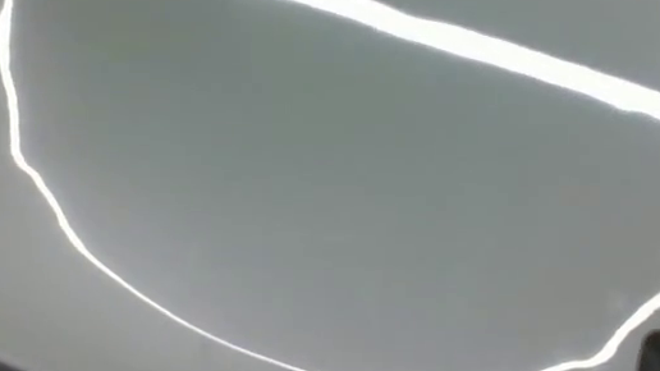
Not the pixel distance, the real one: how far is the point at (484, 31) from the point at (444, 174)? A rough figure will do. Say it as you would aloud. Four centimetres.
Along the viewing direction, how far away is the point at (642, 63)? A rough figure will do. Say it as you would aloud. Thirty-two centimetres.
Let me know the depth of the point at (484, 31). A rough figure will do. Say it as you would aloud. Thirty-one centimetres.
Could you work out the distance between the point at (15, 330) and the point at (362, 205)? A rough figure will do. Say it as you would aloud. Nine centimetres.
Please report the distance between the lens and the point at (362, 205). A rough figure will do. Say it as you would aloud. Thirty-one centimetres.
